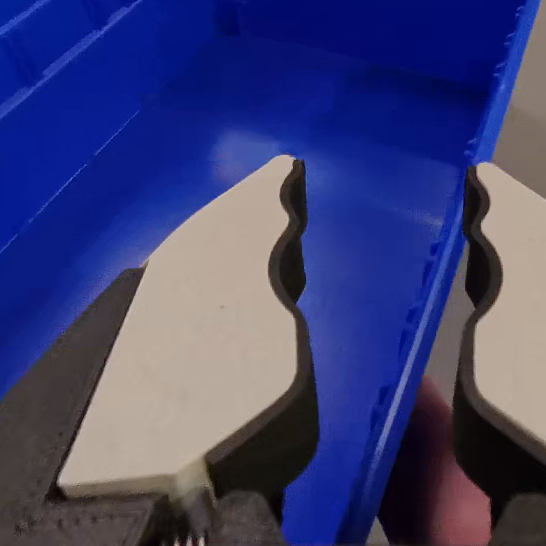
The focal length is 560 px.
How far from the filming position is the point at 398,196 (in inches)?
10.61

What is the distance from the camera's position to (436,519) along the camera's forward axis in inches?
7.44

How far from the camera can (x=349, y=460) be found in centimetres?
20.7

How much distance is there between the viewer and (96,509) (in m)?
0.069
